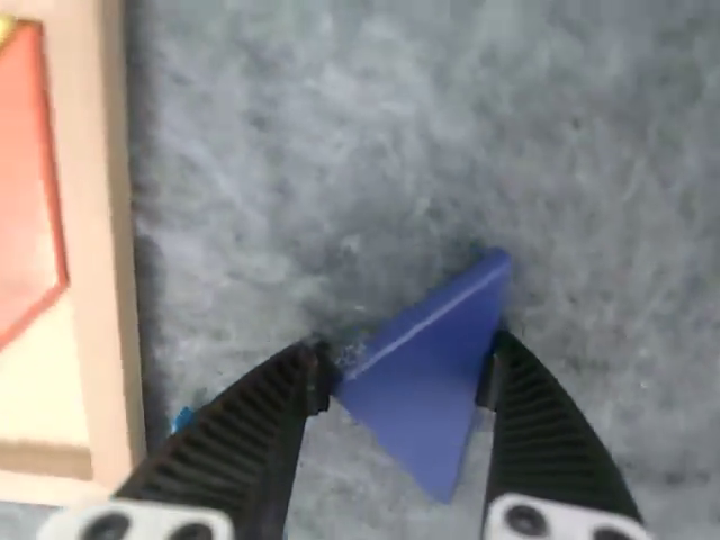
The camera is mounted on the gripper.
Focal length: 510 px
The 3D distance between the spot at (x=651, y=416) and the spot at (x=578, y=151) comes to 6.9 centimetres.
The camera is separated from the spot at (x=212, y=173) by 10.3 centimetres.
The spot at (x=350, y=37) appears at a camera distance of 9.3 centimetres.
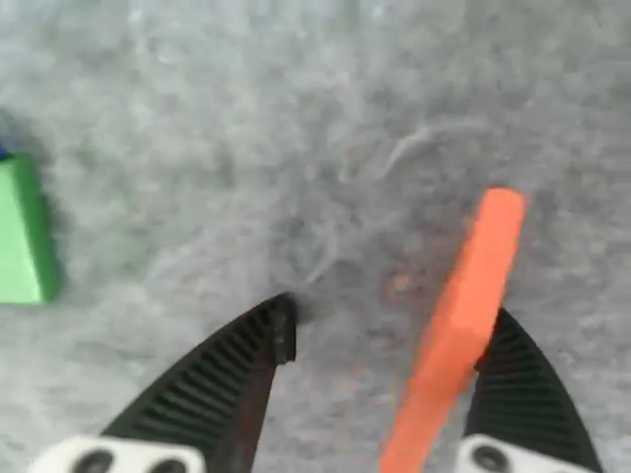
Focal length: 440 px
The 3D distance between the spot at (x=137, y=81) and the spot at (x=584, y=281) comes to 11.9 centimetres.
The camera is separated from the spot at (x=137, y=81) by 9.9 centimetres.
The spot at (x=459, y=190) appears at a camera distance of 10.6 centimetres.
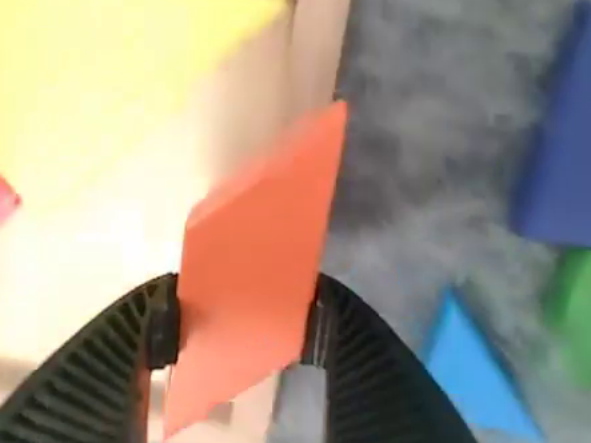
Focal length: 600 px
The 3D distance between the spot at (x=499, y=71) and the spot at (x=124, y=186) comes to 8.6 centimetres.
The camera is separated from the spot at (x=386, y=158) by 13.6 centimetres.
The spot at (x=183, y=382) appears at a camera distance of 12.8 centimetres.
